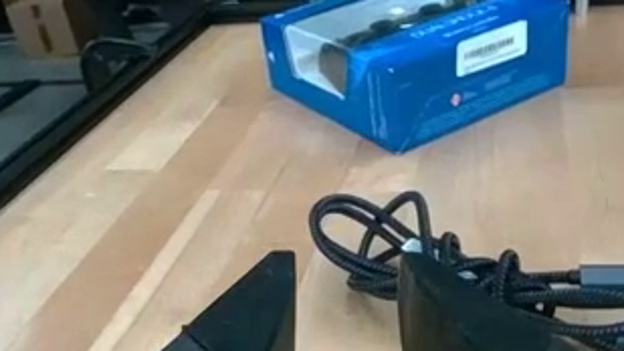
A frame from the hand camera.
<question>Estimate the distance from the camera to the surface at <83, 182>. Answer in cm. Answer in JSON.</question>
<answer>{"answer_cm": 49.0}</answer>
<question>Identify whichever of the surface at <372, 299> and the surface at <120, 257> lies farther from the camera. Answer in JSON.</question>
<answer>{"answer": "surface at <120, 257>"}</answer>
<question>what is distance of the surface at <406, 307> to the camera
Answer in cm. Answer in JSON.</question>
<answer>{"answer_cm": 9.6}</answer>
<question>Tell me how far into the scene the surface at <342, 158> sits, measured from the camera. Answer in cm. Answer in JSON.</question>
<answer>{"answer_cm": 47.3}</answer>
